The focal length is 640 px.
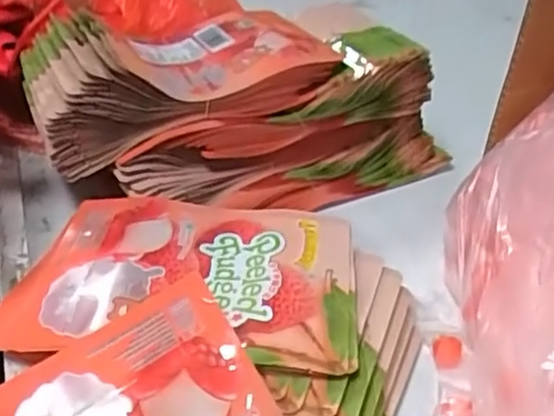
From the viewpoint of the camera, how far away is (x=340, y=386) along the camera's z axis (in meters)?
0.384

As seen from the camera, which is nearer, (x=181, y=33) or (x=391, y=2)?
(x=181, y=33)

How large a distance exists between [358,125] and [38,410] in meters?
0.359

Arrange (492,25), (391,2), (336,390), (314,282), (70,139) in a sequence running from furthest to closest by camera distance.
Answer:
(492,25), (391,2), (70,139), (314,282), (336,390)

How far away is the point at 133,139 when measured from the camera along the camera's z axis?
0.507m

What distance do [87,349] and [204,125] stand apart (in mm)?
215

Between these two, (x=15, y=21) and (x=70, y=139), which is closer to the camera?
(x=70, y=139)

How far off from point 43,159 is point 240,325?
0.304m

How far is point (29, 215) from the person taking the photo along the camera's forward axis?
54.4cm

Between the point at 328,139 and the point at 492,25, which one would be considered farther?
the point at 492,25

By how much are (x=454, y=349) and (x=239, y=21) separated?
364mm

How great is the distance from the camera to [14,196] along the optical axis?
0.559 m

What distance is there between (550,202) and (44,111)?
1.189 ft

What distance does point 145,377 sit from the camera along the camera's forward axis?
15.21 inches

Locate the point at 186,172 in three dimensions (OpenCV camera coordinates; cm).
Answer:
(-7.6, -3.0, 53.1)

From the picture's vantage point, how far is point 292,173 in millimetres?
574

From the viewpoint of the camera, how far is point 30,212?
1.796 ft

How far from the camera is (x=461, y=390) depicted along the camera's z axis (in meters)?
0.426

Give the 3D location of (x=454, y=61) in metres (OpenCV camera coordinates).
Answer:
(0.326, -0.271, 1.224)

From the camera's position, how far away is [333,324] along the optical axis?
41.0 centimetres

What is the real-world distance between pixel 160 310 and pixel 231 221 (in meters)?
0.118

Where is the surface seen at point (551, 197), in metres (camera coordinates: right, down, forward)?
(0.141, -0.005, 0.349)

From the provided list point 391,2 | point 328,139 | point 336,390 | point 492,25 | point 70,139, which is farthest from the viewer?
point 492,25
